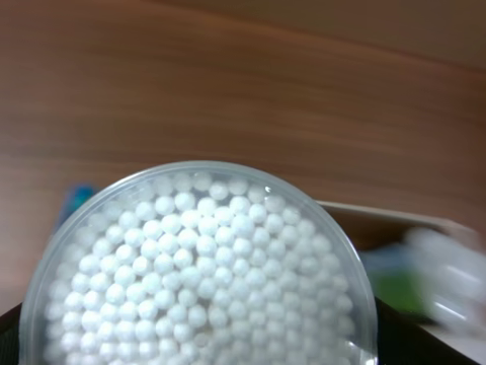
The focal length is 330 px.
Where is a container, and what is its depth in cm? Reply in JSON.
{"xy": [48, 348], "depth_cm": 7.6}
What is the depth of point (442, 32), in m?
0.446
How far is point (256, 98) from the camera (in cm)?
40.0
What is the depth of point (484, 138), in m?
0.448
